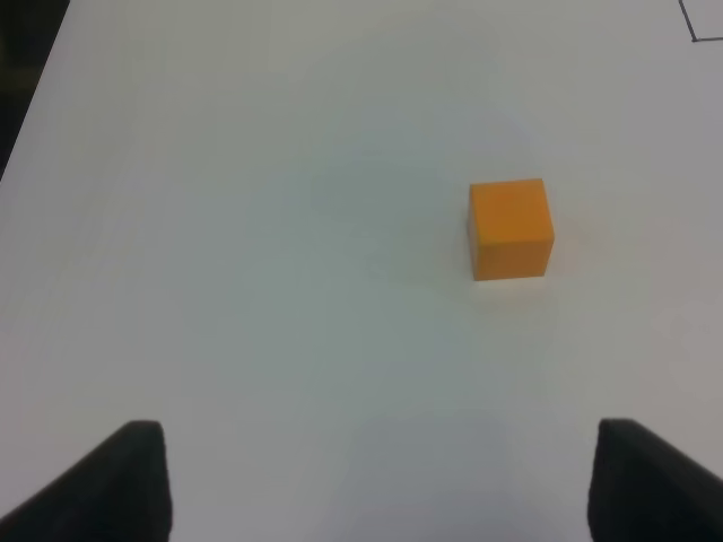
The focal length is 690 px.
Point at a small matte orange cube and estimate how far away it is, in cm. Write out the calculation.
Location: (511, 223)
Opposite edges: (507, 182), (514, 277)
Size in the image = sqrt((514 - 507)**2 + (277 - 182)**2) = 95 px
Physical size ~ 5.3 cm
Depth = focal length * physical size / size in the image = 690 * 5.3 / 95 = 38.5 cm
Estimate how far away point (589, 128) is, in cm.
44.5
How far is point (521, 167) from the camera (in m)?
0.434
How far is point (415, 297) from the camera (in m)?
0.394
